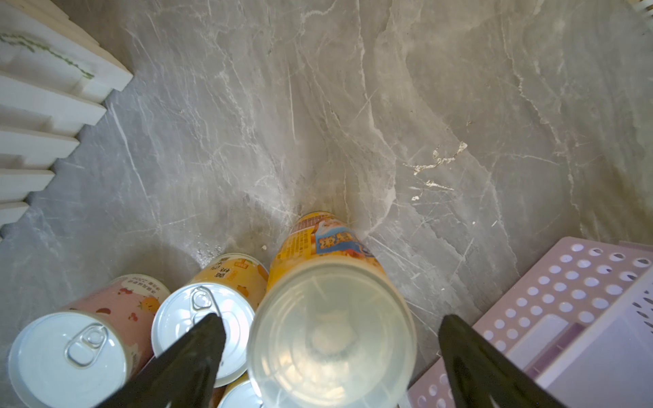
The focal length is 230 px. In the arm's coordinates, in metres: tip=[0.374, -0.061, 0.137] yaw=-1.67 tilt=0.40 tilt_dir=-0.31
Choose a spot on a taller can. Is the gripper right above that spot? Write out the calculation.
Taller can: pixel (332, 347)
Where the gripper would land: (328, 326)
Gap right in the image ≈ 0.000 m
Gap up in the image ≈ -0.001 m
Image right, in the arm's axes = (cos(yaw), sin(yaw)) = (cos(-1.67), sin(-1.67)) = (-0.099, -0.995)
Image up, in the arm's axes = (-sin(yaw), cos(yaw)) = (0.995, -0.099)
Move = gap right · image right + gap up · image up = 0.000 · (-0.099, -0.995) + (-0.001) · (0.995, -0.099) = (-0.001, 0.000) m
New position = tip + move = (0.374, -0.061) + (-0.001, 0.000) = (0.373, -0.061) m
Length of the move = √((-0.001)² + 0.000²) = 0.001 m
Lined up (within 0.02 m)? 0.001 < 0.02, so yes
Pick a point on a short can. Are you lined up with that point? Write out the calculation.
Short can: pixel (82, 349)
Where the gripper would land: (328, 326)
Gap right in the image ≈ -0.165 m
Gap up in the image ≈ -0.053 m
Image right, in the arm's axes = (cos(yaw), sin(yaw)) = (cos(-1.67), sin(-1.67)) = (-0.099, -0.995)
Image up, in the arm's axes = (-sin(yaw), cos(yaw)) = (0.995, -0.099)
Move = gap right · image right + gap up · image up = -0.165 · (-0.099, -0.995) + (-0.053) · (0.995, -0.099) = (-0.036, 0.169) m
New position = tip + move = (0.374, -0.061) + (-0.036, 0.169) = (0.338, 0.108) m
Length of the move = √((-0.036)² + 0.169²) = 0.173 m
Lined up (within 0.02 m)? 0.173 ≥ 0.02, so no
